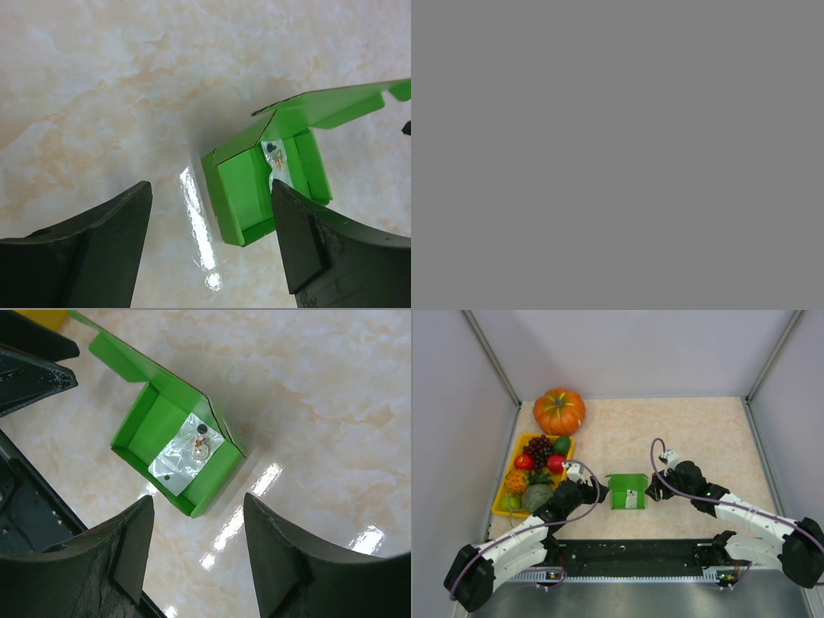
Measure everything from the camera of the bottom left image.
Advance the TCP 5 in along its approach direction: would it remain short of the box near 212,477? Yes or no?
No.
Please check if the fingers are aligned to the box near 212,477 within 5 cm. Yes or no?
No.
